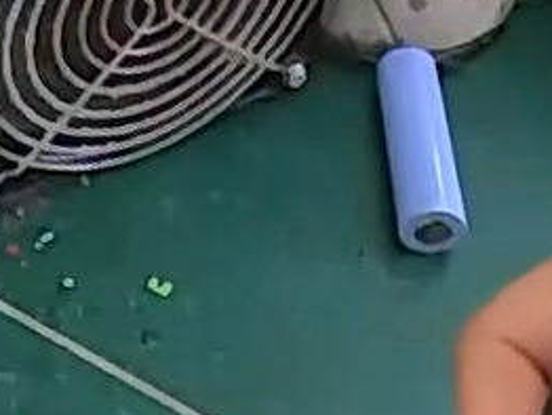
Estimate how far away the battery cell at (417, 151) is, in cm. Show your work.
Endpoints: (406, 46), (435, 254)
Real size ≈ 6.0 cm
Size in pixels = √((435 − 406)² + (254 − 46)²) = 210 px
Focal length ≈ 1320 px
Distance from the camera = focal length × real size / size in pixels = 1320 × 6.0 / 210 = 37.7 cm
